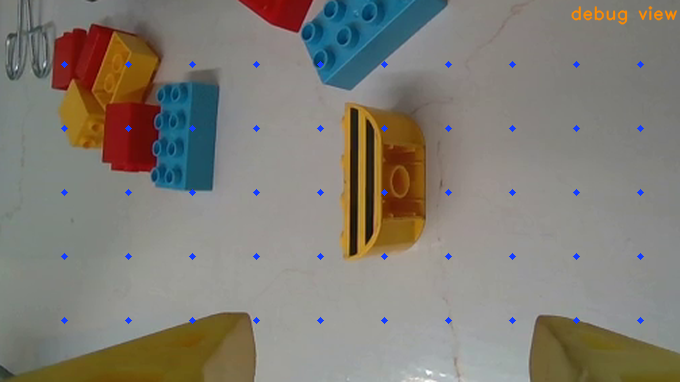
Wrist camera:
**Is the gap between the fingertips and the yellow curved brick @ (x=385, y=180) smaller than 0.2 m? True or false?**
true

